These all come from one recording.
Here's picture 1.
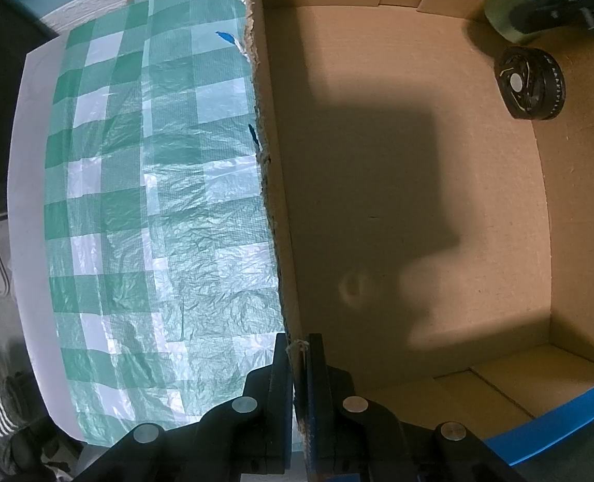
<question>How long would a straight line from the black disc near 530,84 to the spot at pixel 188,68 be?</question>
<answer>about 25.4 cm</answer>
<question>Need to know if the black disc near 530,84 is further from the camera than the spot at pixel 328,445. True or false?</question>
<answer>true</answer>
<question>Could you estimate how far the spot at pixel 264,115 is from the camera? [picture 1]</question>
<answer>about 9.4 cm</answer>
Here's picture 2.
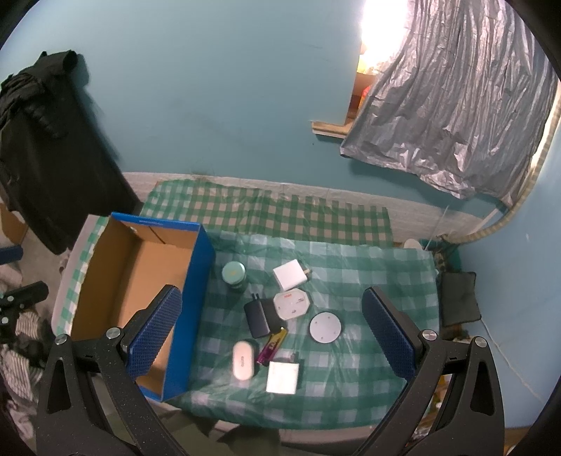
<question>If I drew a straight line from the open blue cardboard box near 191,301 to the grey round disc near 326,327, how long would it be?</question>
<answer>about 23.5 cm</answer>
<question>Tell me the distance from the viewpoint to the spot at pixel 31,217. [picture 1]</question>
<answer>about 19.7 cm</answer>
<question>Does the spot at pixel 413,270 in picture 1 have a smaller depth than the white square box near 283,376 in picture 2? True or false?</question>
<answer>true</answer>
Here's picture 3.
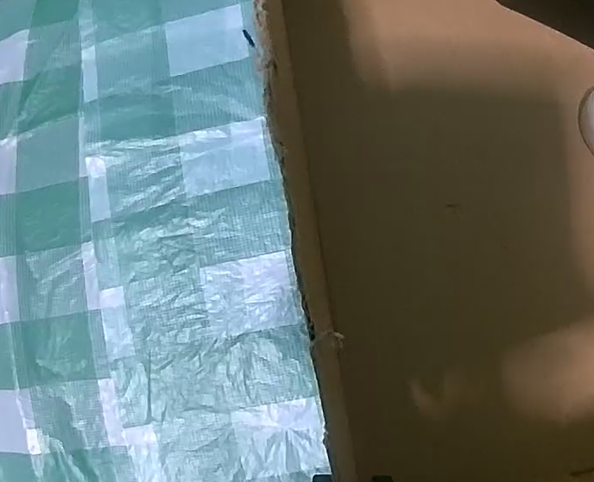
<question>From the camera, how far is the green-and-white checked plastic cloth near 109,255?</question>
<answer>about 21.7 cm</answer>
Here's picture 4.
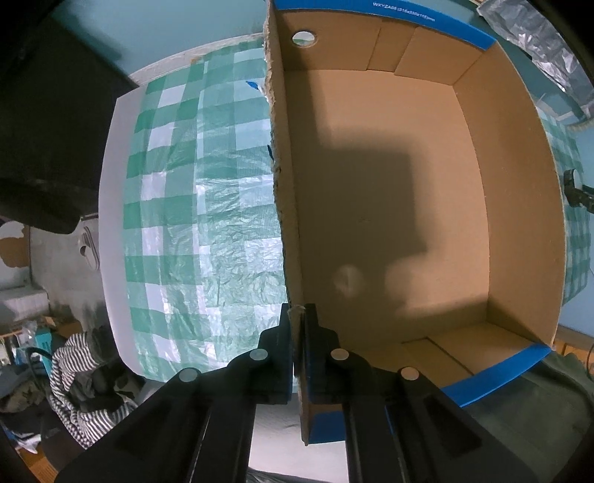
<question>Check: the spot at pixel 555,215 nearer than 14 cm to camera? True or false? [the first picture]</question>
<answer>false</answer>
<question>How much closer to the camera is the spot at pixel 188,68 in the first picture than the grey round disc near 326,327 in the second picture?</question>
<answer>14.2 cm</answer>
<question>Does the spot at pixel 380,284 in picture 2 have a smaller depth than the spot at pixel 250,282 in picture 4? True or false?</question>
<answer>false</answer>
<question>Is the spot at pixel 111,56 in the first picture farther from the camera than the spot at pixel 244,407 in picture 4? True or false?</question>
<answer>true</answer>
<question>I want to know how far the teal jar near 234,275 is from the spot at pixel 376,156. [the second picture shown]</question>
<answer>about 58.7 cm</answer>
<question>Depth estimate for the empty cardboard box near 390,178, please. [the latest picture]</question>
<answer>about 19.2 cm</answer>
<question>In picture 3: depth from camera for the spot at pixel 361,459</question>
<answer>about 19.6 cm</answer>
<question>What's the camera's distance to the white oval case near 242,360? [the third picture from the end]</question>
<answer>about 31.4 cm</answer>
